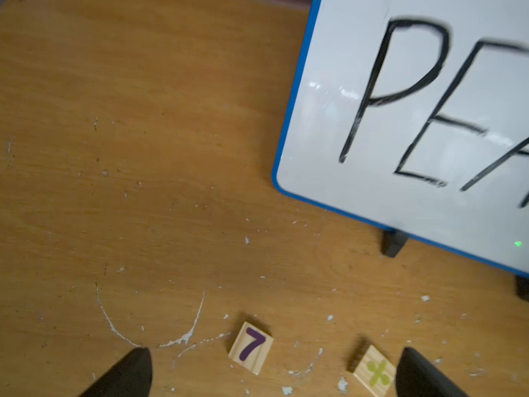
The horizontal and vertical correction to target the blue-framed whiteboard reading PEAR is 14.7 cm right and 5.2 cm up.
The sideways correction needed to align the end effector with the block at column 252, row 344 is 0.9 cm left.
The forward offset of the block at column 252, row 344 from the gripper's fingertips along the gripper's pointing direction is 8.4 cm.
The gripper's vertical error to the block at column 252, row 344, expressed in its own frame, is 10.2 cm down.
